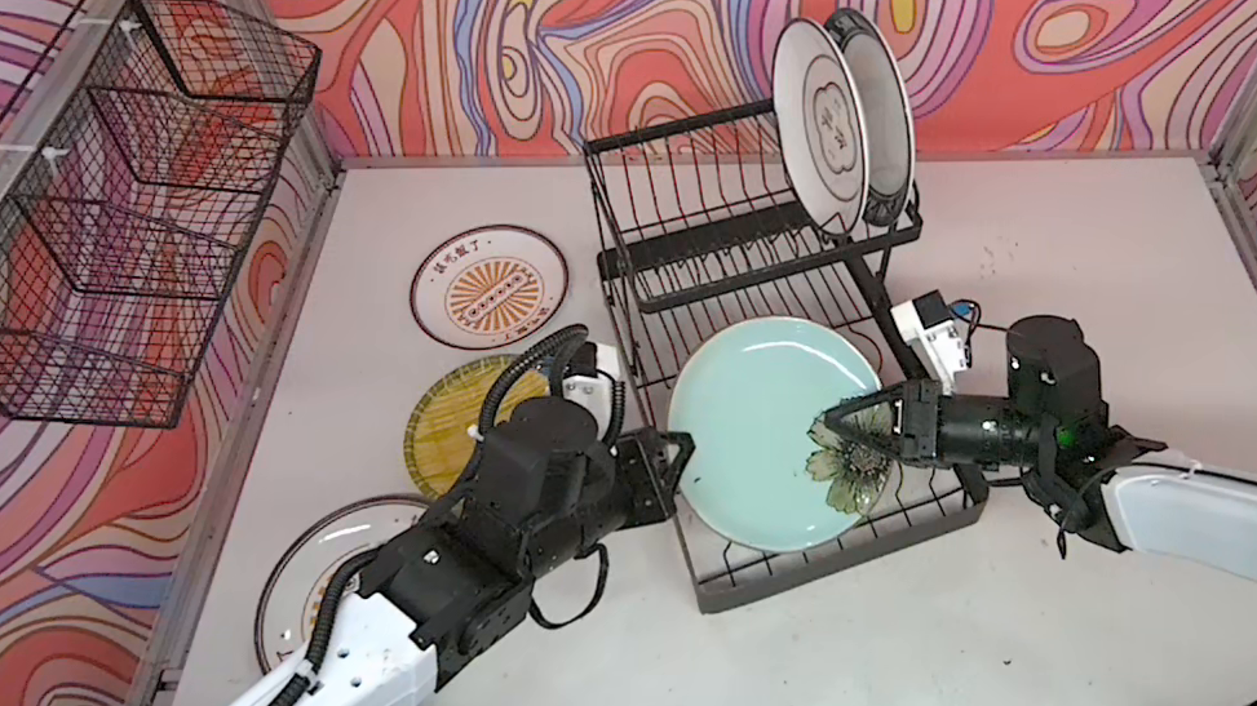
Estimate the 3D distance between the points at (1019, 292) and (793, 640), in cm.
50.9
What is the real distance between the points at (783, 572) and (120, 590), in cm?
58.2
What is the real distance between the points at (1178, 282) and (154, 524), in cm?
113.1
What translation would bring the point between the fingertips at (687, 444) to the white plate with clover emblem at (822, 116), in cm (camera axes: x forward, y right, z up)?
8.7, 12.0, 28.5
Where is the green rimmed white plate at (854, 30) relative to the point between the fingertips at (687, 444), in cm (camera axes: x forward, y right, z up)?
7.2, 14.8, 36.2
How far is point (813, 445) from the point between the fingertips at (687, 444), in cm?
10.9
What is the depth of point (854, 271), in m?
1.07
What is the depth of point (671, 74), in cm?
117.0
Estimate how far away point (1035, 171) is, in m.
1.25
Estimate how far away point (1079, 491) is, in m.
0.68
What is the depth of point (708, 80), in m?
1.19
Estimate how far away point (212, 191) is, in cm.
85.0
